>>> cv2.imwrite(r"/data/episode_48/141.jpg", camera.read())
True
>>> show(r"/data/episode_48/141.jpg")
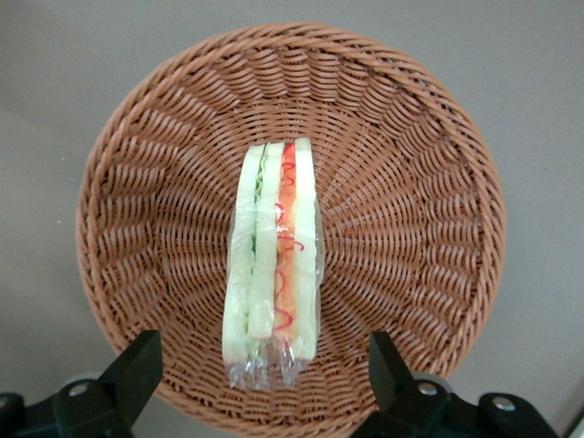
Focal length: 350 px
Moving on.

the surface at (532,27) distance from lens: 27 cm
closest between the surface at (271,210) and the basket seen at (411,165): The surface at (271,210)
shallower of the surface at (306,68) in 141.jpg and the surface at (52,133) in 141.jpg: The surface at (306,68) in 141.jpg
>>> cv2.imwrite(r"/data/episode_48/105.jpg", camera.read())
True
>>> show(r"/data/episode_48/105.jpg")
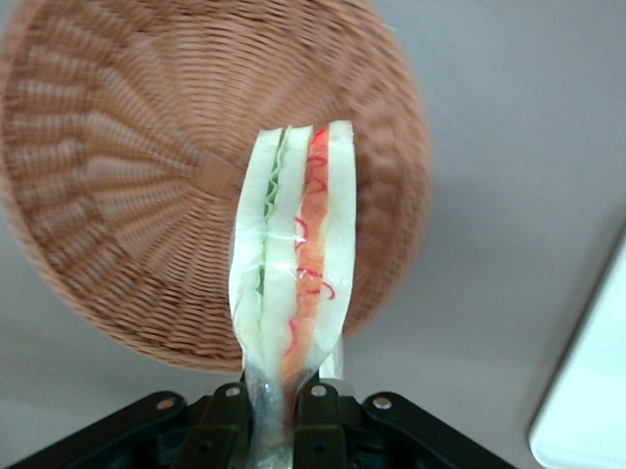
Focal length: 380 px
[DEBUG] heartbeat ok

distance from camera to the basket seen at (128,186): 30 cm
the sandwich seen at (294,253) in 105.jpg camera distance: 14 cm
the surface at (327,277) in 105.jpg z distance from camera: 14 cm
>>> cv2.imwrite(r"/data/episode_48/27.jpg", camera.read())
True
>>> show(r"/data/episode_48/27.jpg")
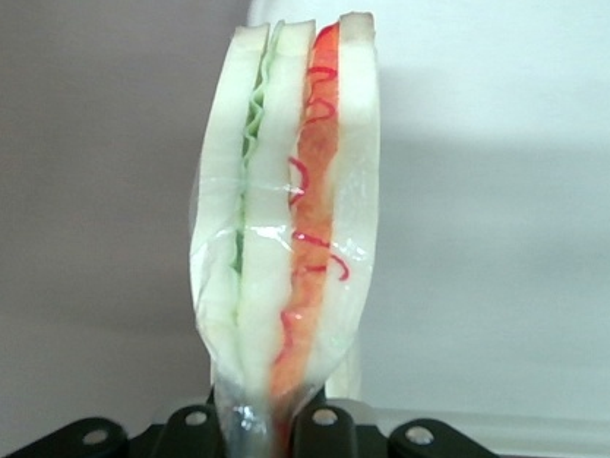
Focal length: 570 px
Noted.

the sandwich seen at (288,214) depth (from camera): 13 cm
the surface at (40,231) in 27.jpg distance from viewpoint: 32 cm
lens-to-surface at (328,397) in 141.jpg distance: 28 cm
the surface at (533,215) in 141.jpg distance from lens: 29 cm
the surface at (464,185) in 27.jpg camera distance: 29 cm
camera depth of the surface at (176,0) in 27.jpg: 27 cm
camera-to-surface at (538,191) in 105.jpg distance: 29 cm
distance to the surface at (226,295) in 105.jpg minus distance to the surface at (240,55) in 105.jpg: 6 cm
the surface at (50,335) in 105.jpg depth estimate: 37 cm
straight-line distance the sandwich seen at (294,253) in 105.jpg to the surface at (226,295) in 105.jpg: 20 cm
